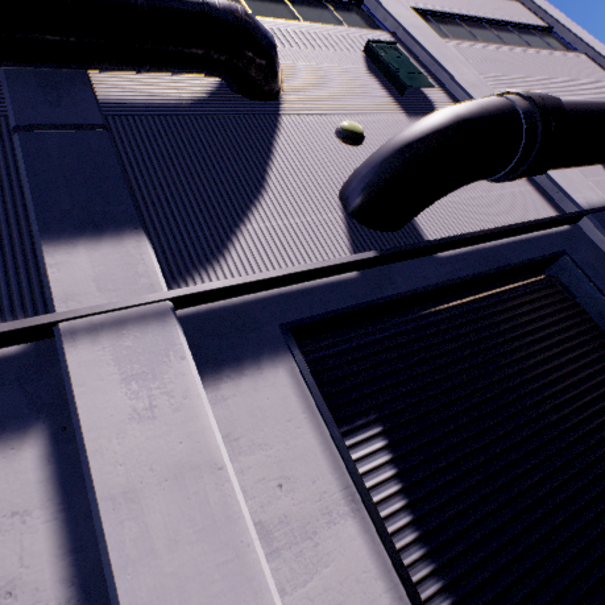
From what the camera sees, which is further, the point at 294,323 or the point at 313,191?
the point at 313,191

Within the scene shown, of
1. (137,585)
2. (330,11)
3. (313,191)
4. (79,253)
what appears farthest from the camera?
(330,11)

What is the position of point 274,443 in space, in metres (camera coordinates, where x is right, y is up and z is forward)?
(-0.25, -1.22, 3.66)

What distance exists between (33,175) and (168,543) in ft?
12.1

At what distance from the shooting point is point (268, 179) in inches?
219

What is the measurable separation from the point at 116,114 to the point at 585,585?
7.37 m

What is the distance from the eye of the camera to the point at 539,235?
6.83 m

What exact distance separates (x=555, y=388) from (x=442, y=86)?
6.62m

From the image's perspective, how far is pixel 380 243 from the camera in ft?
18.2

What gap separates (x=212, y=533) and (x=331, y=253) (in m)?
3.29

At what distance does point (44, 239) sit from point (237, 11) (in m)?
4.11

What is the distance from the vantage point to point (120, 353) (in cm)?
345

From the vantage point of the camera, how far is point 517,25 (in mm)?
13409

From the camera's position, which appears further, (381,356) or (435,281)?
(435,281)

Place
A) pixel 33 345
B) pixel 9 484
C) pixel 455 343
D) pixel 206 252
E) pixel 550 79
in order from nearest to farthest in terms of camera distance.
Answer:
pixel 9 484, pixel 33 345, pixel 206 252, pixel 455 343, pixel 550 79

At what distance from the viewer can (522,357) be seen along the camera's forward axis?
18.4ft

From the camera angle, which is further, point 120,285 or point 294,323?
point 294,323

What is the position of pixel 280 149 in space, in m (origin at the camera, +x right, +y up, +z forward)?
(-0.33, 2.19, 6.02)

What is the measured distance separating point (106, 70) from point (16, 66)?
996mm

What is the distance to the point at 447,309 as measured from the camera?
5722 millimetres

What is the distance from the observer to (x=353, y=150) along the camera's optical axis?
6.58m

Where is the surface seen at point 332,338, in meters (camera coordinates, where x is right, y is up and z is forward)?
(0.35, -0.41, 4.95)

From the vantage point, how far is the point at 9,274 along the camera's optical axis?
148 inches
